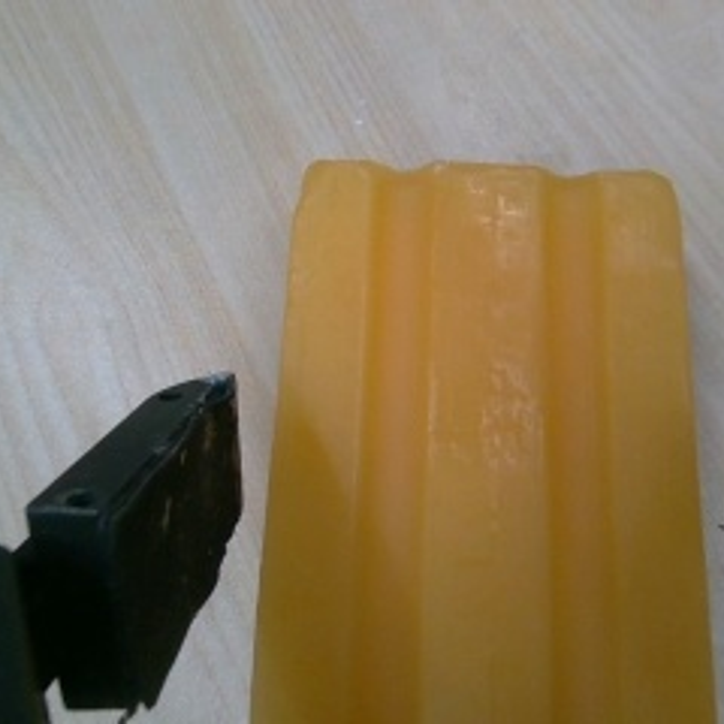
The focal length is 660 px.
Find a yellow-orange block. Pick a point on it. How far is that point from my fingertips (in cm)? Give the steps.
Where the fingertips would meet: pixel (473, 399), depth ~ 11.2 cm
Yellow-orange block: pixel (481, 595), depth ~ 10.5 cm
Ahead = object depth - fingertip depth = 10.5 - 11.2 = -0.7 cm
Right of the fingertips ~ 0.1 cm
Down from the fingertips ~ 3.1 cm
Straight-line distance = sqrt(ahead**2 + right**2 + down**2) = sqrt((-0.7)**2 + 0.1**2 + 3.1**2) = 3.2 cm
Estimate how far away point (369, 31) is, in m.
0.16
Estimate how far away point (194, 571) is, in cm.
8.0
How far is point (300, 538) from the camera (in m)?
0.11
